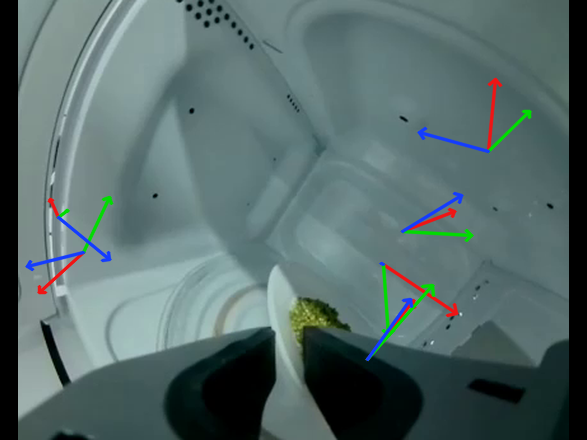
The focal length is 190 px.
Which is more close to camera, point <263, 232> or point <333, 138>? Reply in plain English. Point <333, 138>.
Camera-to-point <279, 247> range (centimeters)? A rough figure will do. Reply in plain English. Looks like 30 cm.
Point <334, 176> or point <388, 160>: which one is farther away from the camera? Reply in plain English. I think point <334, 176>.
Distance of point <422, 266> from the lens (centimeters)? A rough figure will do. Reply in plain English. 24 cm from the camera.
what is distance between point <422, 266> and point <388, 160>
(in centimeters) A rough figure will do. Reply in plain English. Close to 16 cm.
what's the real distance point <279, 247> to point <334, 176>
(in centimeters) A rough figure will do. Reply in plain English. About 14 cm, straight-line.
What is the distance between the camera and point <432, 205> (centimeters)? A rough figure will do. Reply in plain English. Roughly 20 cm.
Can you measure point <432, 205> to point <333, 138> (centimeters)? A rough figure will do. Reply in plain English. Close to 14 cm.
